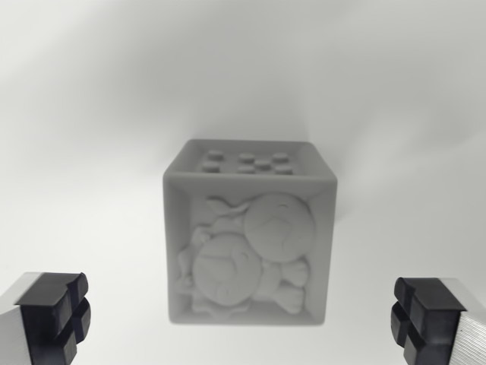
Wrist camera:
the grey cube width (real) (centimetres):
5.4
